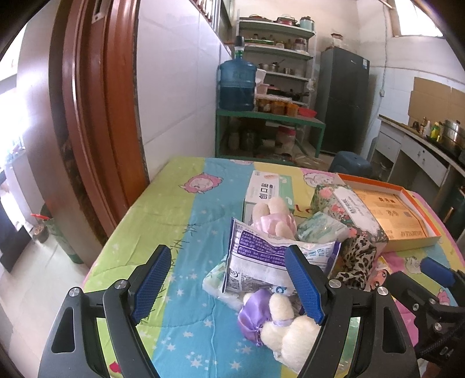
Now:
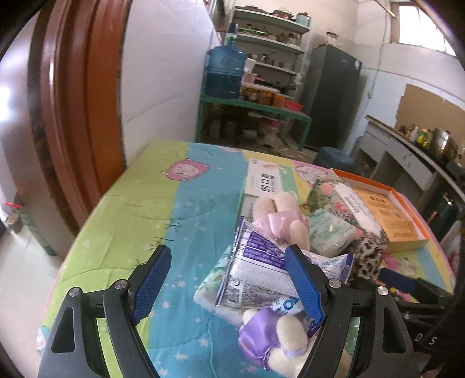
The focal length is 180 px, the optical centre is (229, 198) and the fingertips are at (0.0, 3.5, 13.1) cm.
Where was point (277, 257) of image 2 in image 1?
[266, 253]
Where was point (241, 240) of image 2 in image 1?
[234, 239]
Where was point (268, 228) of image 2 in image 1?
[260, 229]
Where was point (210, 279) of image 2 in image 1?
[215, 270]
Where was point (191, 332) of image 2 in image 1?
[198, 314]
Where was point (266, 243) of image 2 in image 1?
[256, 241]
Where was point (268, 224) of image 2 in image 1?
[261, 226]
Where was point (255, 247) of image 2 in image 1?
[245, 246]
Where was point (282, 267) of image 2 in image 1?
[271, 262]
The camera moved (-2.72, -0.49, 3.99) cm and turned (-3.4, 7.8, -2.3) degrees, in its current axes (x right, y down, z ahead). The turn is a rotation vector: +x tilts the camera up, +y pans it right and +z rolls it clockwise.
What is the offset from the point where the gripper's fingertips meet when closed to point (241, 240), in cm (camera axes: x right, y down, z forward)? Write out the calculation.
Same point in image 1: (234, 239)
Lens distortion: small
Without the rotation = (234, 239) rotated by (3.4, -7.8, 2.3) degrees = (208, 228)
Shift in x = 208 − 241 = -33 px
Pixels from centre = 208 − 229 = -21 px
Depth = (focal length × move right − pixels from centre × move ahead) ÷ shift = (180 × (-2.72) − (-21) × 3.99) ÷ (-33) = (-489.6 − (-83.79)) ÷ (-33) = -405.81 ÷ (-33) = 12.3 cm
Right of the camera = (x − centre x) × depth ÷ focal length = (241 − 229) × 12.3 ÷ 180 = 0.8 cm
Down from the camera = (y − centre y) × depth ÷ focal length = (240 − 198) × 12.3 ÷ 180 = 2.9 cm
From the fingertips = (right, down, depth) − fingertips = (0.8, 2.9, 12.3) − (0.0, 3.5, 13.1) = (0.8, -0.6, -0.8) cm
Between the fingers? yes
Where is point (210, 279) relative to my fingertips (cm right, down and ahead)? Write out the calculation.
Same point in image 1: (215, 270)
Lens distortion: small
Without the rotation = (215, 270) rotated by (3.4, -7.8, 2.3) degrees = (188, 258)
Shift in x = 188 − 210 = -22 px
Pixels from centre = 188 − 229 = -41 px
Depth = (focal length × move right − pixels from centre × move ahead) ÷ shift = (180 × (-2.72) − (-41) × 3.99) ÷ (-22) = (-489.6 − (-163.59)) ÷ (-22) = -326.01 ÷ (-22) = 14.8 cm
Right of the camera ≈ -1.6 cm
Down from the camera ≈ 7.2 cm
From the fingertips = (right, down, depth) − fingertips = (-1.6, 7.2, 14.8) − (0.0, 3.5, 13.1) = (-1.6, 3.7, 1.7) cm
Between the fingers? no
